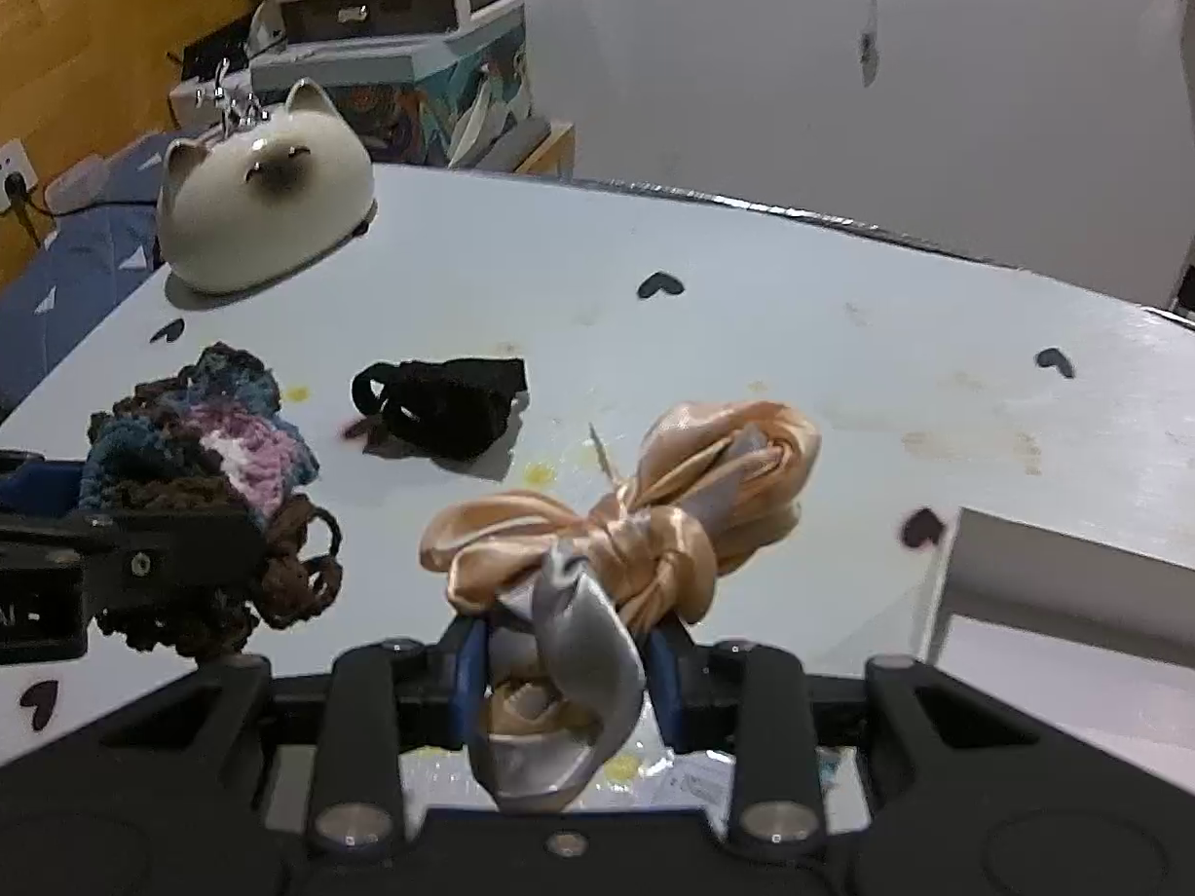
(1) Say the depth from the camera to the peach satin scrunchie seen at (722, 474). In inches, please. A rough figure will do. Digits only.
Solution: 5
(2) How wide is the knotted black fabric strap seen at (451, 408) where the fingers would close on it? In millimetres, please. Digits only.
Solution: 48
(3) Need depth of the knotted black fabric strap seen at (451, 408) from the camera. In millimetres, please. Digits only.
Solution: 355
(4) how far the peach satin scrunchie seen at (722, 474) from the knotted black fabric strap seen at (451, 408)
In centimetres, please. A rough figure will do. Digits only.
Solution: 24
